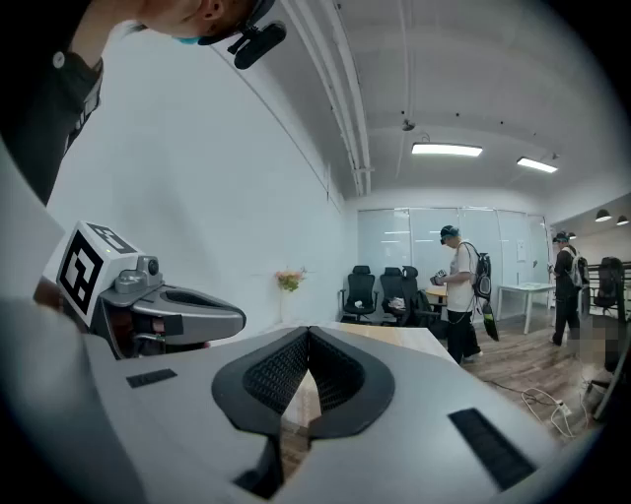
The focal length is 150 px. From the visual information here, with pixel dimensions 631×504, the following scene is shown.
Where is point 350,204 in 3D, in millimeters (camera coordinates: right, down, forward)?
(665, -865, 2765)

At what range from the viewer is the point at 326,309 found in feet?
5.590

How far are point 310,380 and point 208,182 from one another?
0.784 meters

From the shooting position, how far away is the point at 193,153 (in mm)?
387

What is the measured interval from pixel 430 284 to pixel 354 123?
2.724 meters

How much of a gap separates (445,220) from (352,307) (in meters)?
2.288

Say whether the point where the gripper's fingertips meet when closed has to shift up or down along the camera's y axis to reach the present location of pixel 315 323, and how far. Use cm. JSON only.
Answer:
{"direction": "down", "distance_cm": 40.7}

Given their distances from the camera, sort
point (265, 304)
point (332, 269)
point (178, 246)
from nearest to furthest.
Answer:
point (178, 246) → point (265, 304) → point (332, 269)

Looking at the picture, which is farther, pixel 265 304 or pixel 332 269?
pixel 332 269

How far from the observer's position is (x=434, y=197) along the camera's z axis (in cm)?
228.1

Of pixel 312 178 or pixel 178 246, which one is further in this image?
pixel 312 178

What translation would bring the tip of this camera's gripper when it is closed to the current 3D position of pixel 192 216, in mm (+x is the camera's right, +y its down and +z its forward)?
(-413, -166, 313)

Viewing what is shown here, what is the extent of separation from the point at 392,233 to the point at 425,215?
72.0 cm

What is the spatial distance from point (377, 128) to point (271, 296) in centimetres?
258.0

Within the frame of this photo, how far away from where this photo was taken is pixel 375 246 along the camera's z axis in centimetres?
259.5

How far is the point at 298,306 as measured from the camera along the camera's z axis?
3.567 ft

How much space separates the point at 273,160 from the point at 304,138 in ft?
2.020

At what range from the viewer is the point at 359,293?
2400mm

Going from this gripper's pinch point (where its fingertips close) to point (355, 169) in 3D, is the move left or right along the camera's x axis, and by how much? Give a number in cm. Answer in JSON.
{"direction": "right", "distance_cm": 57.4}

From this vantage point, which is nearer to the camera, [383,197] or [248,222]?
[248,222]

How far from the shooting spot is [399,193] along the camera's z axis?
2509 mm

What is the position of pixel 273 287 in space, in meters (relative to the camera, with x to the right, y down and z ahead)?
(-0.242, 0.222, 0.821)

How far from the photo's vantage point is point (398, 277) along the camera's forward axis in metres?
2.293

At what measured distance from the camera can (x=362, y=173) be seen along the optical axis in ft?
7.268

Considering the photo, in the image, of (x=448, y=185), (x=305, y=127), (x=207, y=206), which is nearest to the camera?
(x=207, y=206)

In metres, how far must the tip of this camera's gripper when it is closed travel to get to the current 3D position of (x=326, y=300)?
1.703

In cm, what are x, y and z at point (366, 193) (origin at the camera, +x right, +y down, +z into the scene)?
(95.7, -106.1, 266.0)
